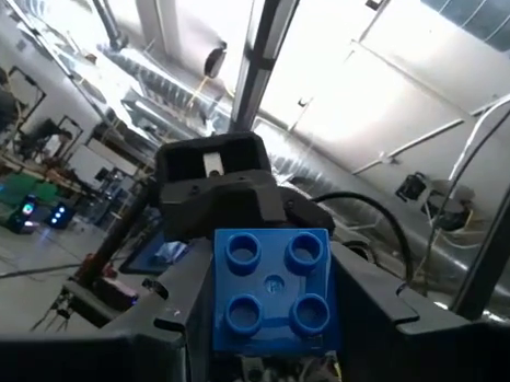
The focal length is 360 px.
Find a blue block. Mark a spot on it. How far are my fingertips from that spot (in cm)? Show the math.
Where the fingertips would meet: at (263, 262), depth ≈ 11.0 cm
Blue block: at (275, 312), depth ≈ 8.9 cm
Ahead = object depth - fingertip depth = 8.9 - 11.0 = -2.1 cm
Right of the fingertips ≈ 0.1 cm
Down from the fingertips ≈ 0.9 cm
Distance = sqrt(ahead^2 + right^2 + down^2) = sqrt((-2.1)^2 + 0.1^2 + 0.9^2) = 2.3 cm
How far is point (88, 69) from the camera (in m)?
4.80
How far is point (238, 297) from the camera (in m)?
0.09
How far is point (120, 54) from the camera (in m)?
4.30
